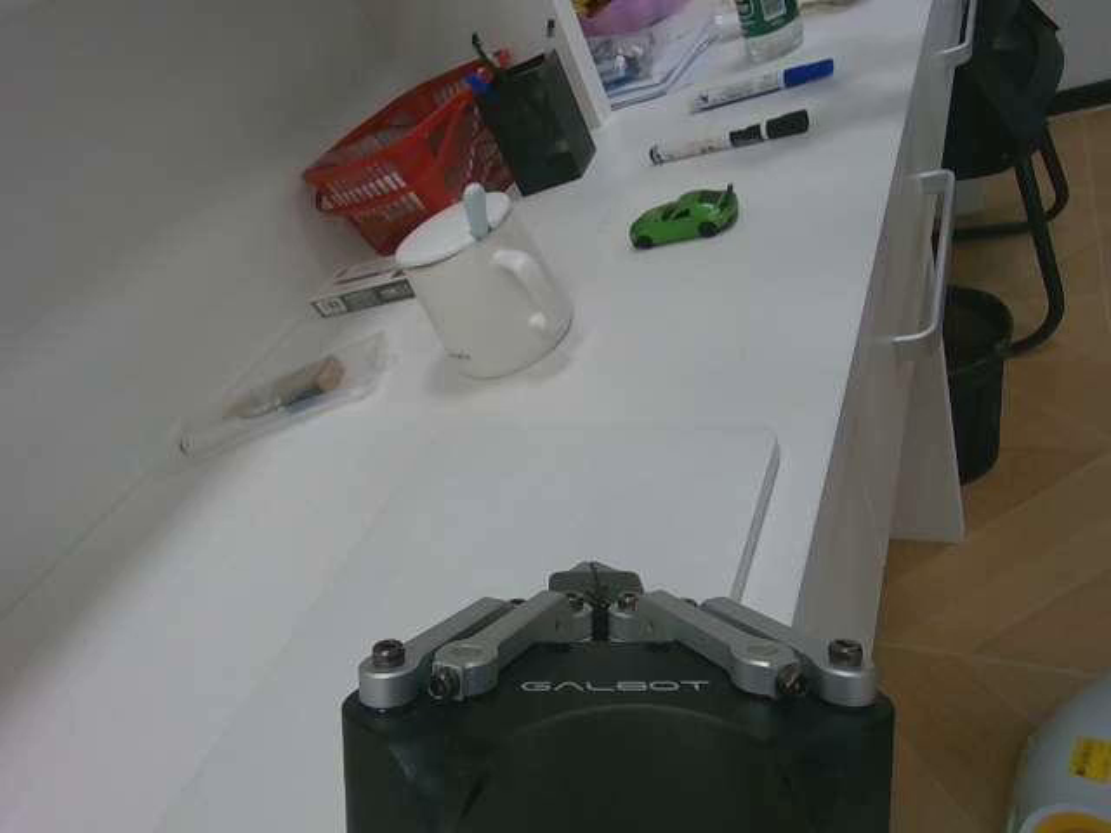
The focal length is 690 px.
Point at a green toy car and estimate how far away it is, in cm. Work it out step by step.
Location: (700, 212)
Edge pixels: (630, 227), (738, 207)
Apparent span = √((738 − 630)² + (227 − 207)²) = 110 px
Physical span ≈ 7.9 cm
Depth = focal length × physical span ÷ apparent span = 690 × 7.9 ÷ 110 = 49.6 cm
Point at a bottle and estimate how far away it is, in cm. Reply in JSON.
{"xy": [773, 26], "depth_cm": 67.8}
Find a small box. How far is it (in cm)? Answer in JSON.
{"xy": [368, 285], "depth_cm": 65.4}
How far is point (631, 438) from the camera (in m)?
0.351
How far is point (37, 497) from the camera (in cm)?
54.0
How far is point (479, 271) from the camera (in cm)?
41.5
